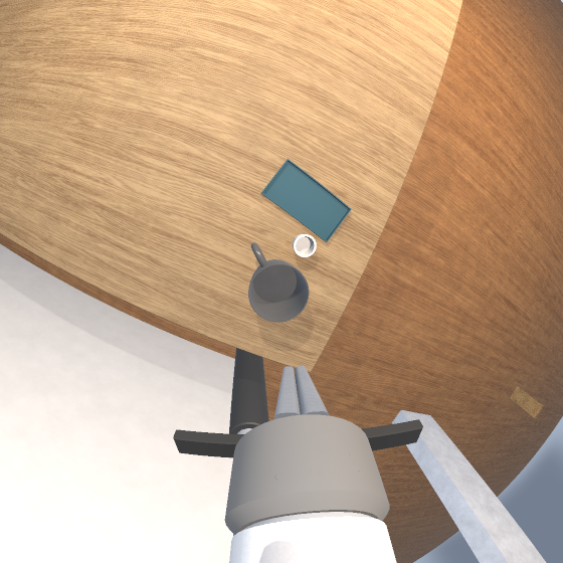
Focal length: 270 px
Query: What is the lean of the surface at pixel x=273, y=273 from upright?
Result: About 90°
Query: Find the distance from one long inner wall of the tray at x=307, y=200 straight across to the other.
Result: About 6.7 centimeters
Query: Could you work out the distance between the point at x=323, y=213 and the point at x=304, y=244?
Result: About 6.1 centimeters
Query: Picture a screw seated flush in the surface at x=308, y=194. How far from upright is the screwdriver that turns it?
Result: About 0°
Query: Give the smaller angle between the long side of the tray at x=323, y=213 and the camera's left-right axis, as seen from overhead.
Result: About 37°
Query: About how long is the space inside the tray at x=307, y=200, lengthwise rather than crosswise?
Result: About 13.0 centimeters
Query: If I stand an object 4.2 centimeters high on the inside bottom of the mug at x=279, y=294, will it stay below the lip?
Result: Yes
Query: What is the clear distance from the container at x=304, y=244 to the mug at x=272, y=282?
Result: About 1.8 centimeters
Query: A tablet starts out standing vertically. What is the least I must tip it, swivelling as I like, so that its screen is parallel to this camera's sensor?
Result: About 75°
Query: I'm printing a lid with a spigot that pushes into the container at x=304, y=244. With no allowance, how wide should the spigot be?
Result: About 3.0 centimeters
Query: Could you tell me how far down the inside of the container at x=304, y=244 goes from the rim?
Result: About 2.4 centimeters
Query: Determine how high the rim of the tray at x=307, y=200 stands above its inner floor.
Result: About 0.8 centimeters
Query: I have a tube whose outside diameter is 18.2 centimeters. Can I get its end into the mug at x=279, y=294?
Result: No
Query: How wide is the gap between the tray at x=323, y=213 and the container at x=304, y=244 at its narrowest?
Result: About 1.0 centimeters
